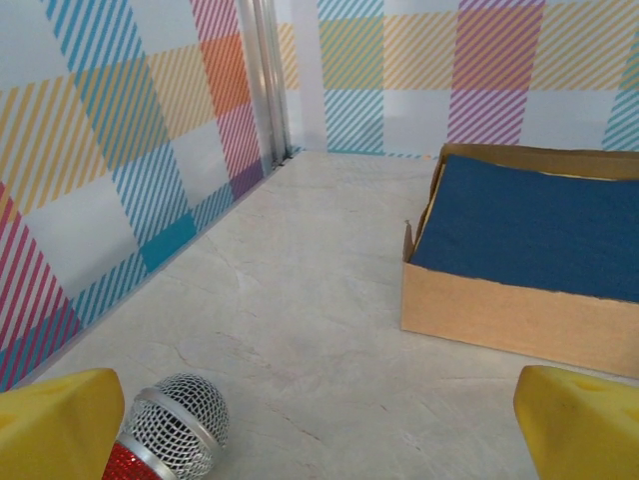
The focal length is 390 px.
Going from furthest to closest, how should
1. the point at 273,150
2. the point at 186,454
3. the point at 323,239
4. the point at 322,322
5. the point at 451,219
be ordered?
the point at 273,150 > the point at 323,239 > the point at 451,219 > the point at 322,322 > the point at 186,454

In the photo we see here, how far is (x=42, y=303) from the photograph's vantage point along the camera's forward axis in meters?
0.33

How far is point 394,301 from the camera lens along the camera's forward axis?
291mm

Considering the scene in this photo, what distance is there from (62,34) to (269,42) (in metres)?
0.29

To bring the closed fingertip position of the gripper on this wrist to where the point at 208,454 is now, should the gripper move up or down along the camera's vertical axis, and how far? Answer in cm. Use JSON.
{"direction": "down", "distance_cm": 6.1}

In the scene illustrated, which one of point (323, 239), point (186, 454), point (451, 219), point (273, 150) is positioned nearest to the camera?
point (186, 454)

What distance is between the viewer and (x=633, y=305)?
7.53 inches

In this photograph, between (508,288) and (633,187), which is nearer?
(508,288)

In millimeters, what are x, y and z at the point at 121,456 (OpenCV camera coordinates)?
(-82, 91, 165)

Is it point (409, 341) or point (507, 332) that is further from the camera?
point (409, 341)

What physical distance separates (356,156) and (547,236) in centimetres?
29.9

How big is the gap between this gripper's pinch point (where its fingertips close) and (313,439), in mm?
135

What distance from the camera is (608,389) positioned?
0.08 m

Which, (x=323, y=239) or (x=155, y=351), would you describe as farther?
(x=323, y=239)

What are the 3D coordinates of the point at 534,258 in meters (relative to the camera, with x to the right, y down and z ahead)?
(0.153, 0.012, 0.269)

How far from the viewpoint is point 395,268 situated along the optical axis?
0.32 metres

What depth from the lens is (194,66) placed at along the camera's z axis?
0.45 metres

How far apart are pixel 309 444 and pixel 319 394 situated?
1.21 inches

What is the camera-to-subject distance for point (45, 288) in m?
0.33

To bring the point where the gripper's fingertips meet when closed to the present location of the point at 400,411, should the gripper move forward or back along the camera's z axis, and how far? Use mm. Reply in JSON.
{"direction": "forward", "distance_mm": 124}

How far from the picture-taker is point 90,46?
1.097 ft

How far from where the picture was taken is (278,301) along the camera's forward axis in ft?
0.99

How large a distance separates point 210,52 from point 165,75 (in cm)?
8.6

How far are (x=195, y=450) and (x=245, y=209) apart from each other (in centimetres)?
29.5

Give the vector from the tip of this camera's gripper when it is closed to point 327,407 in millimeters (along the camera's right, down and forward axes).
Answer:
(7, 60, 131)

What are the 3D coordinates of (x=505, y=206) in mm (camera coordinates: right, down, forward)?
(159, -29, 323)

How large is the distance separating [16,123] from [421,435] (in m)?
0.35
